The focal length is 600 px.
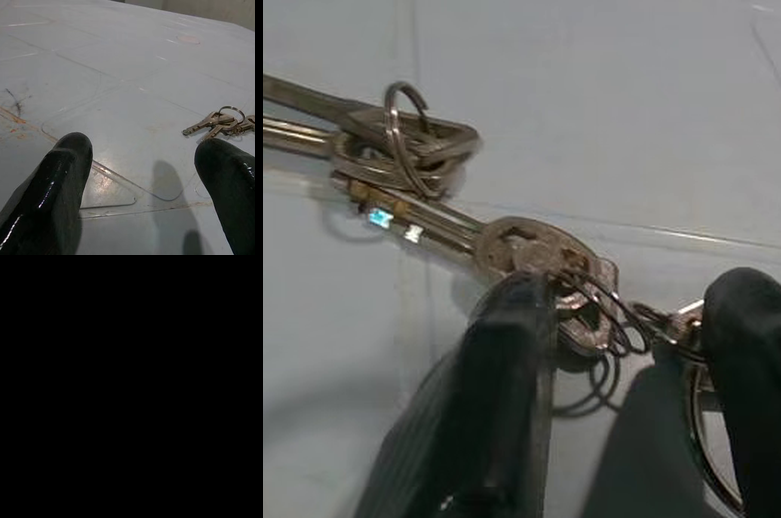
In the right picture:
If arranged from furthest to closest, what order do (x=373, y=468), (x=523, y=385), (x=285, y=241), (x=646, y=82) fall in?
1. (x=646, y=82)
2. (x=285, y=241)
3. (x=373, y=468)
4. (x=523, y=385)

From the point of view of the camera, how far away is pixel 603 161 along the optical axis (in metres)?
0.145

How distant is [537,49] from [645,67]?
3.3 centimetres

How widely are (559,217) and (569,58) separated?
62mm

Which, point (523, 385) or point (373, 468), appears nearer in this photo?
point (523, 385)

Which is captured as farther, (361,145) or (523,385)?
(361,145)

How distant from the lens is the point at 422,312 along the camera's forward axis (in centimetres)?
11.1

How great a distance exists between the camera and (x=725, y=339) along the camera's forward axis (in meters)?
0.095

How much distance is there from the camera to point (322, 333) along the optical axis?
0.105 m

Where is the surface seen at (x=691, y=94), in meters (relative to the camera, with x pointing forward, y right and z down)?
(0.172, 0.049, -0.048)

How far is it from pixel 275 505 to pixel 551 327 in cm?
4.8

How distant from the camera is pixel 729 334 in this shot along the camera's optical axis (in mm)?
92

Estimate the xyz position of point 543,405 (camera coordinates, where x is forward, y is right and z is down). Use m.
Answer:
(0.083, 0.003, 0.020)

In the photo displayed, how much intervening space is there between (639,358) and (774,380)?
5.9cm

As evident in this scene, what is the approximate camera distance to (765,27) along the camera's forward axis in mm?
207

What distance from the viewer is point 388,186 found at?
0.396 ft

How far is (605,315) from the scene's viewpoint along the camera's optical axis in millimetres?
121

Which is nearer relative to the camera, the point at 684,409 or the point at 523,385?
the point at 523,385

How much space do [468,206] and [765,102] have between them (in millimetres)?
106

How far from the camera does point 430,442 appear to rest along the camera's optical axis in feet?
0.208

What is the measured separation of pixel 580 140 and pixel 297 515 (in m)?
0.100

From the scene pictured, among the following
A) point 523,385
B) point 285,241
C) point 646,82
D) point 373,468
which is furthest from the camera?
point 646,82

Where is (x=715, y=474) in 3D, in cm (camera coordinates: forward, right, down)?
(9.5, 3.1, 3.5)
